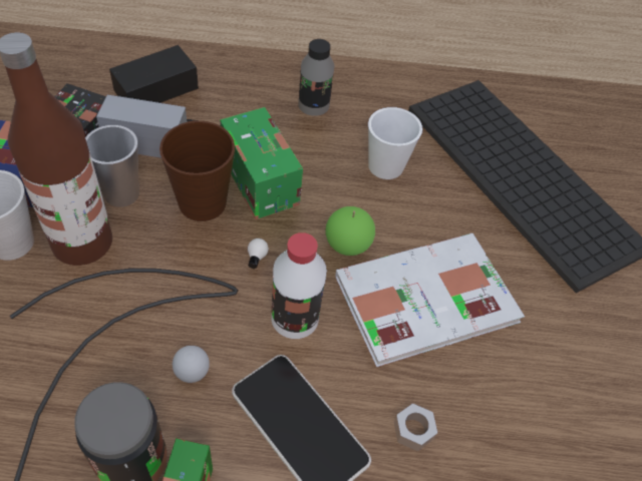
What's the z-distance of the cup @ (x=198, y=156) from the camera in inches? Answer in JSON. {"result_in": 34.1}
Tell me how far it is between point (x=277, y=77) and the book @ (x=426, y=299). [inches] Answer in JSON. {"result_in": 17.3}
closer to camera: the book @ (x=426, y=299) or point (x=178, y=61)? Answer in JSON. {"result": "book @ (x=426, y=299)"}
If I'm looking through this camera, how far away is point (x=132, y=91) in inches? Answer in JSON. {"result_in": 37.1}
Can you tell how far point (x=277, y=77) is from the camera in inches? Answer in JSON. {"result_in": 41.1}
